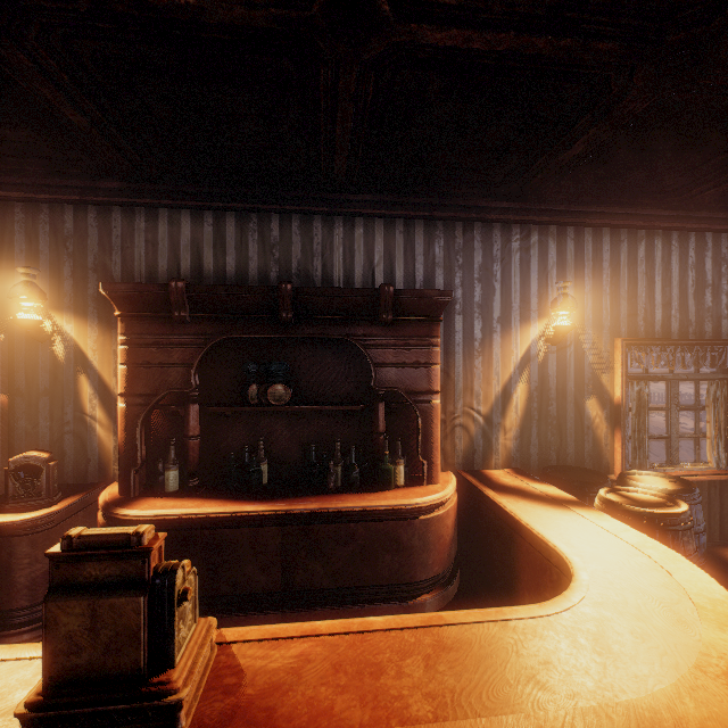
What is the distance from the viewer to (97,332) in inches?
143

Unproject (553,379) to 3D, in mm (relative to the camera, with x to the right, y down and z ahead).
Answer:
(2169, 176, 4168)

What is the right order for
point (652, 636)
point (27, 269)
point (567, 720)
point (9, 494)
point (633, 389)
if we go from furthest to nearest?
1. point (633, 389)
2. point (27, 269)
3. point (9, 494)
4. point (652, 636)
5. point (567, 720)

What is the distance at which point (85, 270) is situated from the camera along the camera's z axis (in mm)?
3629

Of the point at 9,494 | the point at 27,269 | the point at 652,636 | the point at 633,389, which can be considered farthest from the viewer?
the point at 633,389

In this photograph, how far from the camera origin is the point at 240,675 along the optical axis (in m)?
1.39

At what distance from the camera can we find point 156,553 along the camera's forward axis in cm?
128

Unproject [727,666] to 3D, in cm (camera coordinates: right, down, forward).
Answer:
(142, 118, 142)

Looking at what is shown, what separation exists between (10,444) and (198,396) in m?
1.84

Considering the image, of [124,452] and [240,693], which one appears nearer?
[240,693]

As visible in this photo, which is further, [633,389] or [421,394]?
[633,389]

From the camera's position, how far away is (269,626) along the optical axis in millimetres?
1633

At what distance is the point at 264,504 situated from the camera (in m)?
3.09

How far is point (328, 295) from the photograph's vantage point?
338cm

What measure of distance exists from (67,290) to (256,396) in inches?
84.9

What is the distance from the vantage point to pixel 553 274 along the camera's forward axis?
4168mm

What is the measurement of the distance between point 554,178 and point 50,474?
527cm

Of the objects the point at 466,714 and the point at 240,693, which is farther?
the point at 240,693

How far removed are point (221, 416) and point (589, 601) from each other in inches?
129

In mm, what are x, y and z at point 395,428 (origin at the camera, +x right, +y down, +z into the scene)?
(336, 690, 3908)

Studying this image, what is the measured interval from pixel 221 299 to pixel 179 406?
108 centimetres

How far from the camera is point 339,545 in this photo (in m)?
3.06

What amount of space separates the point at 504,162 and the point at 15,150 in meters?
4.17
